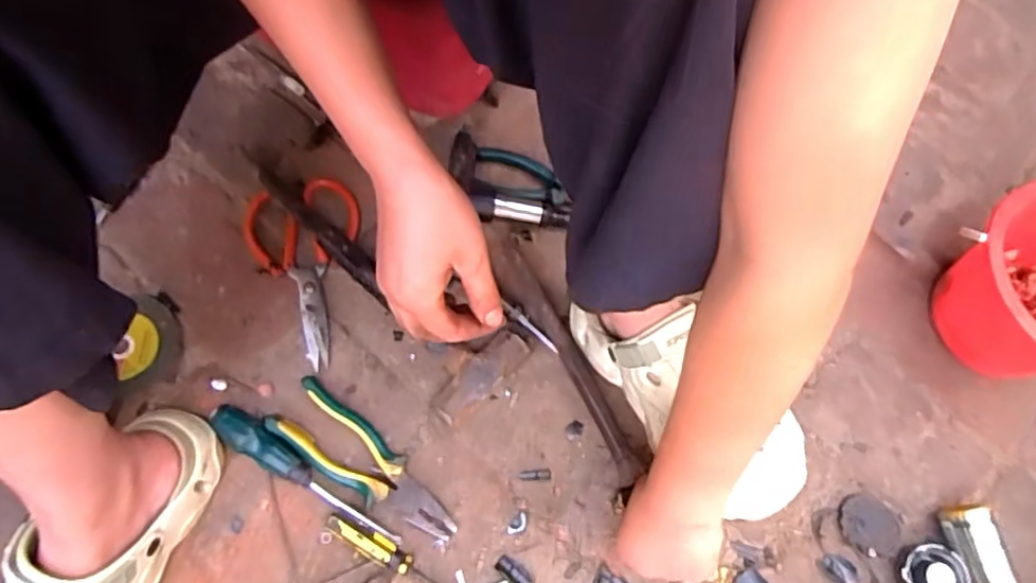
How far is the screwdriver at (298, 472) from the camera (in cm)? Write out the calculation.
Edge pixels: (210, 423), (400, 537)
Actual span across the view ~ 19.2 cm
Apparent span = sqrt((400 - 210)**2 + (537 - 423)**2) = 222 px
Focal length ~ 650 px
Depth = focal length * actual span / apparent span = 650 * 19.2 / 222 = 56.2 cm
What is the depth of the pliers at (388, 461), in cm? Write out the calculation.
Edge pixels: (308, 397), (453, 520)
Actual span across the view ~ 16.7 cm
Apparent span = sqrt((453 - 308)**2 + (520 - 397)**2) = 190 px
Depth = focal length * actual span / apparent span = 650 * 16.7 / 190 = 57.1 cm
